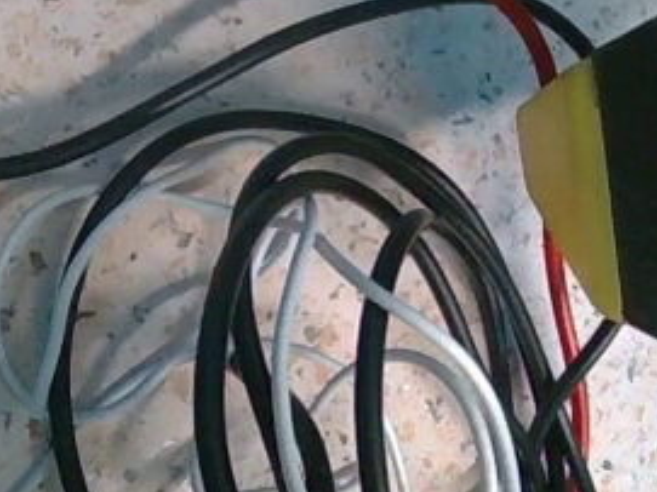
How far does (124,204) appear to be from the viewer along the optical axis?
0.464 ft

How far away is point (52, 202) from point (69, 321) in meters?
0.018

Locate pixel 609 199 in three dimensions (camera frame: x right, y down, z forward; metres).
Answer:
(0.036, -0.006, 0.124)

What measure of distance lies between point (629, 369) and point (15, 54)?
0.140m

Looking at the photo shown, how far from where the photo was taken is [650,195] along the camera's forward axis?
4.68 inches

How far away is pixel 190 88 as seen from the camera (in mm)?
148

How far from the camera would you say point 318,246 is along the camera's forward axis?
156 millimetres

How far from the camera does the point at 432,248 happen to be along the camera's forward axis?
0.580ft

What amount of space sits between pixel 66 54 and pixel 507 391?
0.100 meters

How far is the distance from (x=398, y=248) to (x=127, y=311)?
1.67 inches

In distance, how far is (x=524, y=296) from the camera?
190 mm

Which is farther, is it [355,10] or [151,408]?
[355,10]

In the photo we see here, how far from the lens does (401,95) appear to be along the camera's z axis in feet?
0.580

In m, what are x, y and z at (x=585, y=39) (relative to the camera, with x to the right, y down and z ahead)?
(0.052, -0.042, 0.198)

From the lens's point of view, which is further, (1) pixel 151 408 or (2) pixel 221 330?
(1) pixel 151 408

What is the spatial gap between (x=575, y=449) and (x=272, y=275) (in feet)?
0.216

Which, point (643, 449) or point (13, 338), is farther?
point (643, 449)

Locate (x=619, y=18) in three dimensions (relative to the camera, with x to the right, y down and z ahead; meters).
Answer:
(0.065, -0.051, 0.216)

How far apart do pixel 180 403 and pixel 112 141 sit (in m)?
0.042

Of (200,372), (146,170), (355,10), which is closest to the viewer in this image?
(200,372)

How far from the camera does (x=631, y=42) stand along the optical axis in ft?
0.376

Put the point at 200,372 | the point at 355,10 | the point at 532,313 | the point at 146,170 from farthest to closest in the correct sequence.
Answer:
the point at 532,313 > the point at 355,10 > the point at 146,170 > the point at 200,372

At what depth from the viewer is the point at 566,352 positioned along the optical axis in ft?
0.627
